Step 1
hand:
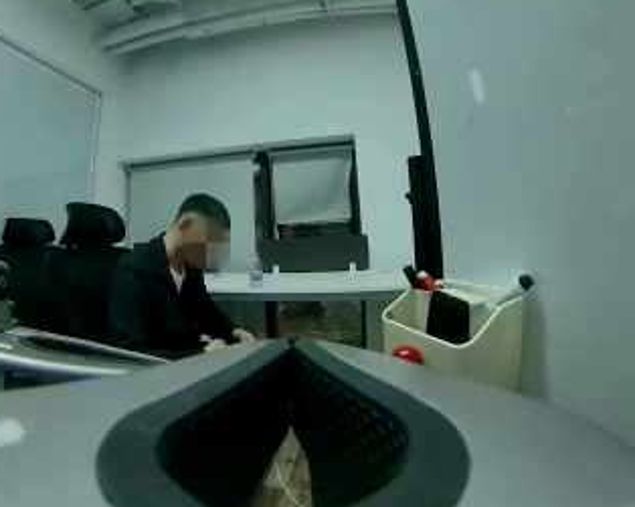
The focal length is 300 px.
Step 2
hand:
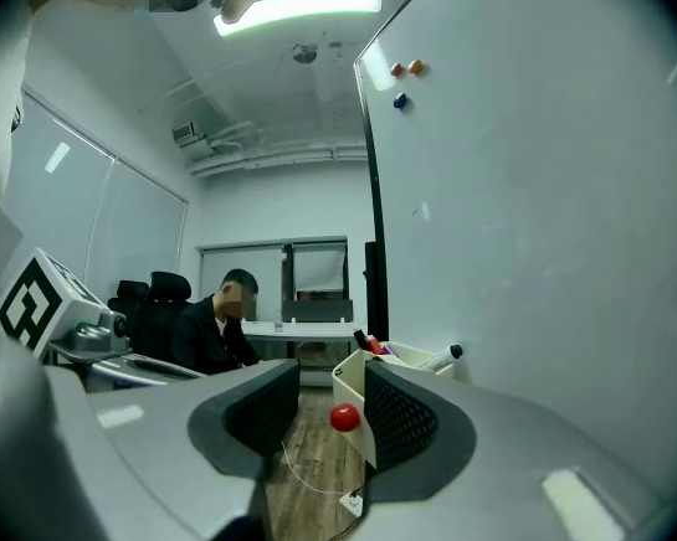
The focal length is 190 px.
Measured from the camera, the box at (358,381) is 0.24 m away.
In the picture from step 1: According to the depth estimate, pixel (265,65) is 2.19 m from the camera.
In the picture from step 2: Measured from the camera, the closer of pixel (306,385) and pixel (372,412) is pixel (372,412).
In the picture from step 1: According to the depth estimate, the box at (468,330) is 0.25 m from the camera.
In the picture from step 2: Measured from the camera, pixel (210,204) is 2.38 m away.
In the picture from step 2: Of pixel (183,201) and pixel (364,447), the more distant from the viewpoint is pixel (183,201).
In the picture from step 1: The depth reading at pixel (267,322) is 2.60 m.
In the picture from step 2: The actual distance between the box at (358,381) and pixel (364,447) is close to 0.09 m.
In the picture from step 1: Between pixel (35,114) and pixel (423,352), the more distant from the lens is pixel (35,114).
